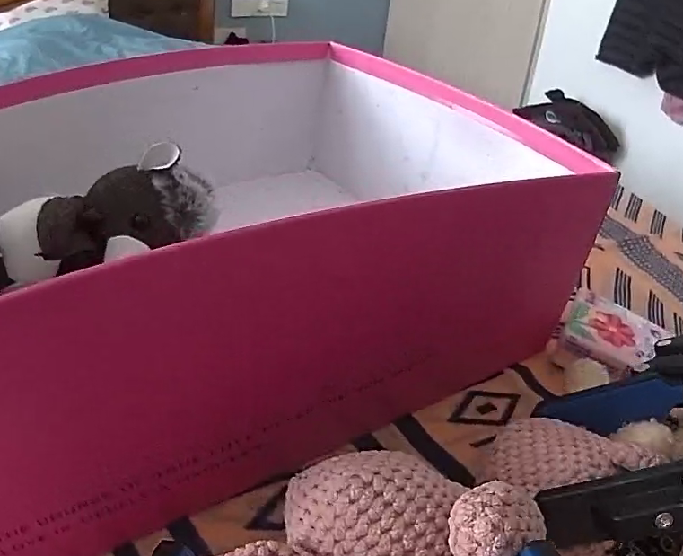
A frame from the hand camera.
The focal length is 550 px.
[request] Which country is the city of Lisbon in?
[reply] Lisbon is in Portugal.
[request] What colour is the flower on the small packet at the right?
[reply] The flower is red.
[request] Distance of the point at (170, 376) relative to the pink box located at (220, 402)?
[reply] 0.9 inches
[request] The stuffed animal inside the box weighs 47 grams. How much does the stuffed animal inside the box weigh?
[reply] It weighs 47 grams.
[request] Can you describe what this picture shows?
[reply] A large open container with a dark brown and white stuffed animal inside sits on patterned orange fabric, with pink crocheted items and parts of a gripper in front of it.
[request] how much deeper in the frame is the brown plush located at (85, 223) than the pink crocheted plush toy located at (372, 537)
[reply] 4.7 inches
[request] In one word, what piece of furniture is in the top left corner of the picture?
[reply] Bed
